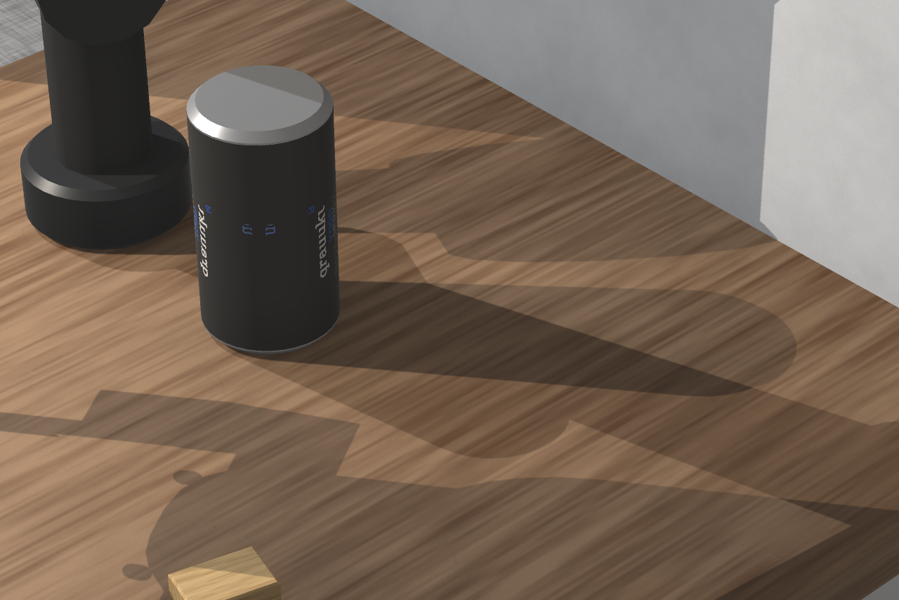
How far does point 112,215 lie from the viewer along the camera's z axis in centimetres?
124.7

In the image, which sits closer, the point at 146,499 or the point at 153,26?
the point at 146,499

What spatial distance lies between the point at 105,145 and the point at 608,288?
256 mm

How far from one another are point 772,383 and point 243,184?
0.26m

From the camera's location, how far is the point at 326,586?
1.06m

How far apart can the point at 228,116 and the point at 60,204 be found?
0.15 metres

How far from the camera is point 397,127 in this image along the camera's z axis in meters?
1.36

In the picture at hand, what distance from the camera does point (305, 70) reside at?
1407 millimetres

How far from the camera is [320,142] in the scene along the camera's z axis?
113.7 cm

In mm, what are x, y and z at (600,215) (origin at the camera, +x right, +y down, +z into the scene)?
(76, -43, 1288)

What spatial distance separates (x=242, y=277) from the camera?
45.77 inches

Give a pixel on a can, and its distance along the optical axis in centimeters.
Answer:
(265,208), 114.0 centimeters

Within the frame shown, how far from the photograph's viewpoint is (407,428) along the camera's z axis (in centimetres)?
114.5

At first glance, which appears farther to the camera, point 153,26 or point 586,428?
point 153,26

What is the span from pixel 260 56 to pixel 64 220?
211mm

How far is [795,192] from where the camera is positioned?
1.25 m

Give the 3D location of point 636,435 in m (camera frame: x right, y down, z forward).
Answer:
(0.084, 0.061, 1.141)

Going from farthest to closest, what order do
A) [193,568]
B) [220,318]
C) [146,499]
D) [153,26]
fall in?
[153,26] > [220,318] > [146,499] > [193,568]
